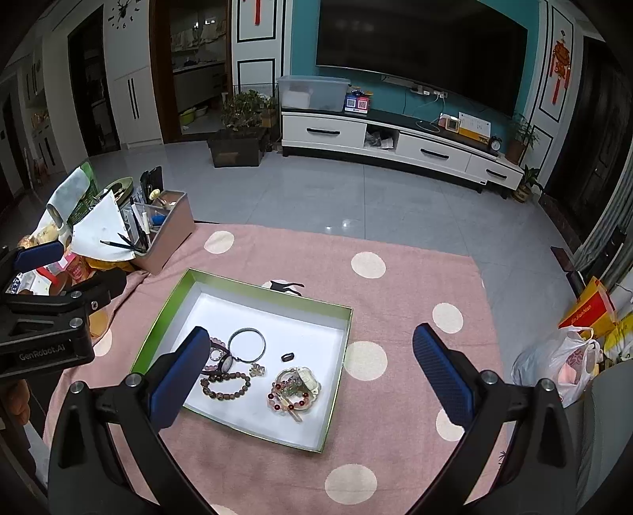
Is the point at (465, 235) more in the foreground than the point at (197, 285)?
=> nope
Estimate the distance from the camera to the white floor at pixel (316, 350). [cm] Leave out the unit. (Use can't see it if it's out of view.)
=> 36.3
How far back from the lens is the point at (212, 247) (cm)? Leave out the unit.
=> 50.0
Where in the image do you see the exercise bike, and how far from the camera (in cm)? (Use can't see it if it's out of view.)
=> can't see it
